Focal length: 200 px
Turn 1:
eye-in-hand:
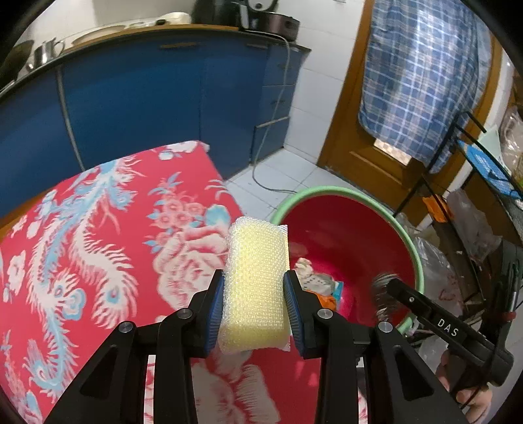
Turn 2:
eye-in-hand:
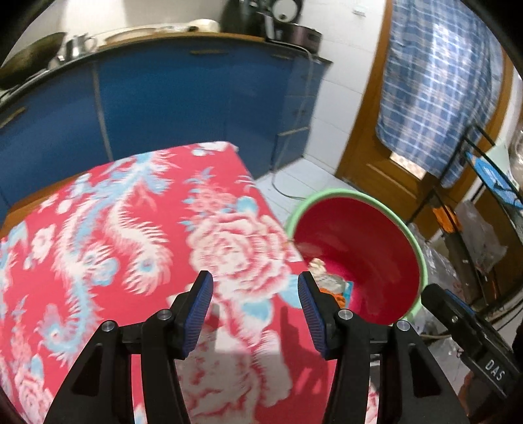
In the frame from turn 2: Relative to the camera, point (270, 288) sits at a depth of 7 inches.
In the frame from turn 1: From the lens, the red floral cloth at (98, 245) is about 7 inches away.
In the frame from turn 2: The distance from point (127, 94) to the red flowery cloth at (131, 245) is 19 inches.
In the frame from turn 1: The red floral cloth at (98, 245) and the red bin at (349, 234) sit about 16 inches from each other.
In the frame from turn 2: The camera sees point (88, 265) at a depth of 7 inches.
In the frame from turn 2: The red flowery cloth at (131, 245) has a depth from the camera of 8 inches.
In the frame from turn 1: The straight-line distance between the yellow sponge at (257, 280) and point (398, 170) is 52 inches.
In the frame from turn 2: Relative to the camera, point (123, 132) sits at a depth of 18 inches.
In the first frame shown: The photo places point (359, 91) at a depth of 34 inches.
